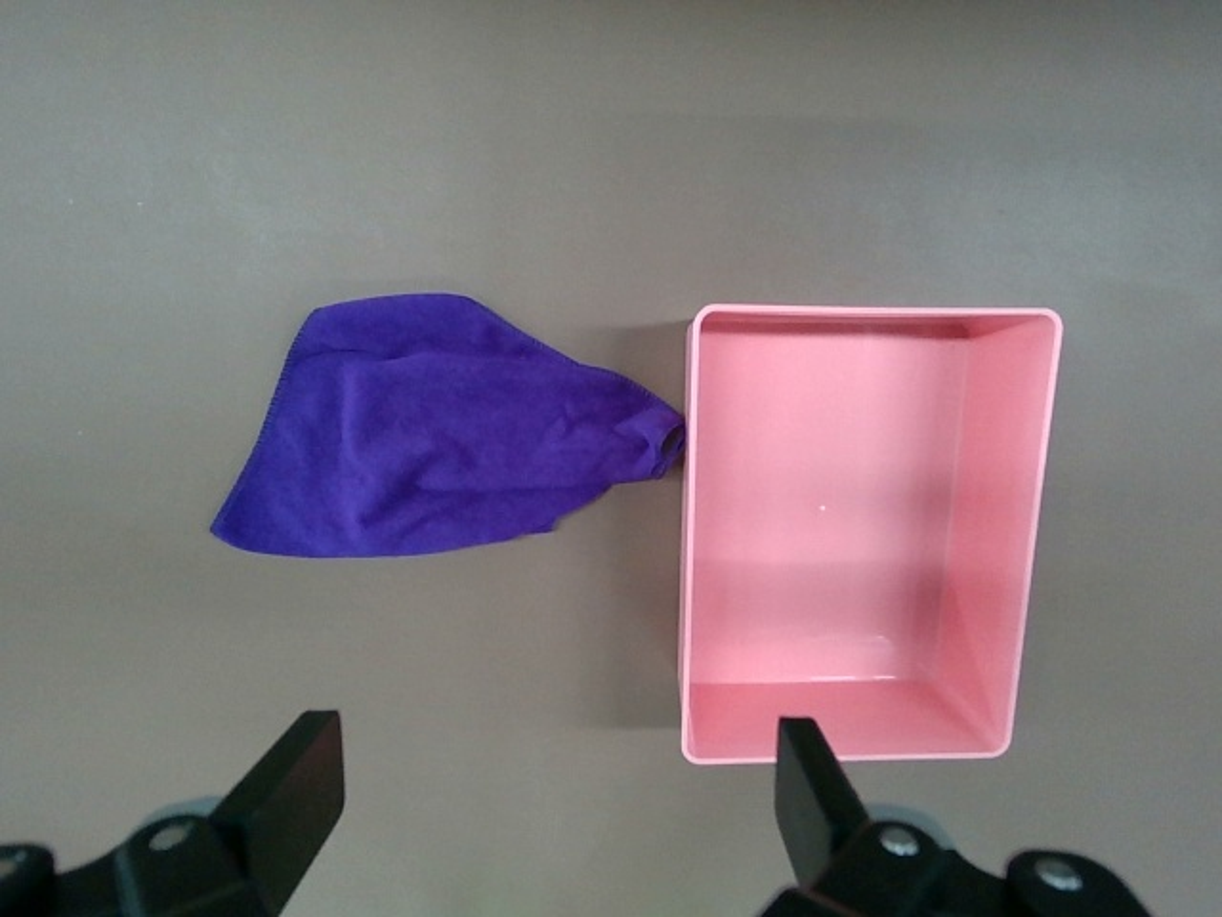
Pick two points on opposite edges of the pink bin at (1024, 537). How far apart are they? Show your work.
True span ≈ 33.1 cm
Edge pixels: (864, 759), (873, 310)
Span in the image = √((873 − 864)² + (759 − 310)²) = 449 px
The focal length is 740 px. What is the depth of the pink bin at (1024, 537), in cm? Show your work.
Distance = focal length × true span ÷ span in the image = 740 × 33.1 ÷ 449 = 54.6 cm
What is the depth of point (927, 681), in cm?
62.3
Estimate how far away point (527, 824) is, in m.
0.64
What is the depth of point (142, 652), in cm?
59.9
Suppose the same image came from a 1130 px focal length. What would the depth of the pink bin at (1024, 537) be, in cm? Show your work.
Distance = focal length × true span ÷ span in the image = 1130 × 33.1 ÷ 449 = 83.3 cm
